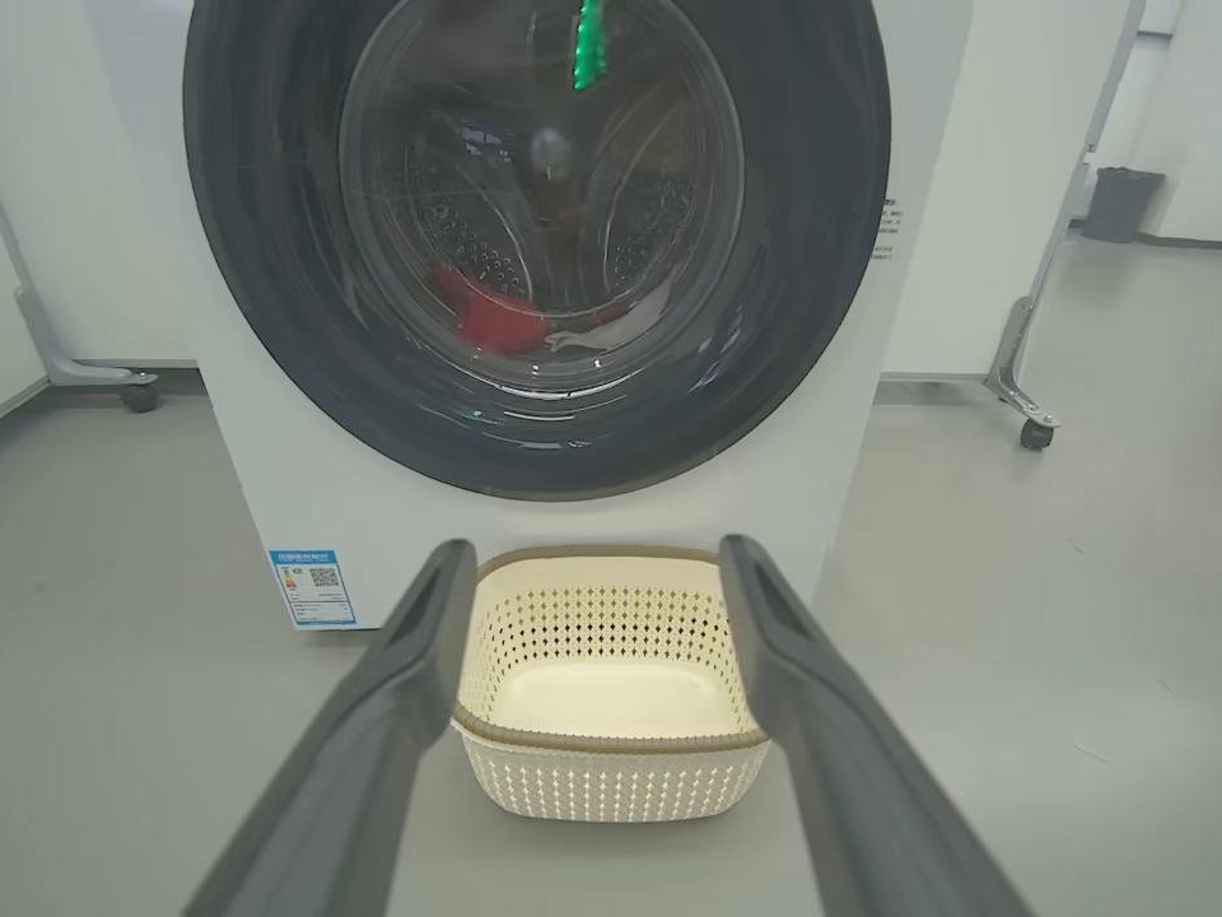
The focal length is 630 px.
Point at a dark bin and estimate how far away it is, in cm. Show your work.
Location: (1125, 189)
Opposite edges: (1112, 241), (1132, 169)
Span in the image = √((1132 - 1112)² + (241 - 169)²) = 75 px
True span ≈ 28.7 cm
Distance from the camera = focal length × true span / span in the image = 630 × 28.7 / 75 = 241.1 cm
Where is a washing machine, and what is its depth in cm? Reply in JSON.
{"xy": [537, 214], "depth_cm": 49.5}
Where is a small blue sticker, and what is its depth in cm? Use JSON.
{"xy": [306, 568], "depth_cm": 61.2}
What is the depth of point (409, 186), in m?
0.467
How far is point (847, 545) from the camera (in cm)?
82.0
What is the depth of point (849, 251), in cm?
42.8
